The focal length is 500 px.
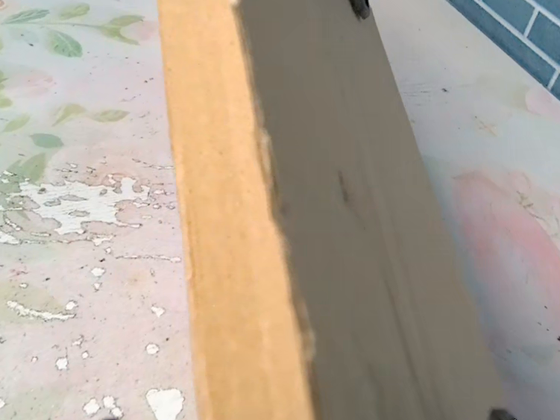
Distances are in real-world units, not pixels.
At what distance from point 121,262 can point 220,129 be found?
277 millimetres

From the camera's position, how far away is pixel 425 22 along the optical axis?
61.4 centimetres

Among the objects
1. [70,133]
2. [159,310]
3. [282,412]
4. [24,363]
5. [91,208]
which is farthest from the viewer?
[70,133]

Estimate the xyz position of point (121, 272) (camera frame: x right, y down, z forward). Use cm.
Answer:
(-10.2, 3.6, 33.5)

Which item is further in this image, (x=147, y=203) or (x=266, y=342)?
(x=147, y=203)

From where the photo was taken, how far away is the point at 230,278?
0.074 m

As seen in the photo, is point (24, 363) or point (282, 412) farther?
point (24, 363)

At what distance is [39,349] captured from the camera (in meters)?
0.298

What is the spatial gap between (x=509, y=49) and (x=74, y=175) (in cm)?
54.0

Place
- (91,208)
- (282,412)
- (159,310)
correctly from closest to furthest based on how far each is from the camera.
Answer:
(282,412)
(159,310)
(91,208)

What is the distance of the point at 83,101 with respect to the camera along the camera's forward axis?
438 millimetres

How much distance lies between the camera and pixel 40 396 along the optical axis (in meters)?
0.283

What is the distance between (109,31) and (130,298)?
0.307m

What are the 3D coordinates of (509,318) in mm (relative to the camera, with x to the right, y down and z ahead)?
(156, 67, 348)

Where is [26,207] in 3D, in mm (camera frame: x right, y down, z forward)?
(-176, -3, 359)

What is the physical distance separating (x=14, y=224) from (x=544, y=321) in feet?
1.198

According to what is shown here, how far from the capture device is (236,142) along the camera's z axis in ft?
0.261

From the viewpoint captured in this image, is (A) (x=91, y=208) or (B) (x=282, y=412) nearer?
(B) (x=282, y=412)

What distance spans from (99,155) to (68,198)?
4.6 cm

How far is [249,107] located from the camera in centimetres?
7.9

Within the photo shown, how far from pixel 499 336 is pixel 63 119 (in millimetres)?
365

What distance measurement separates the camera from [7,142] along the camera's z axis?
0.396m

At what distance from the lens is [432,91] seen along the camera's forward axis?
51.5 centimetres
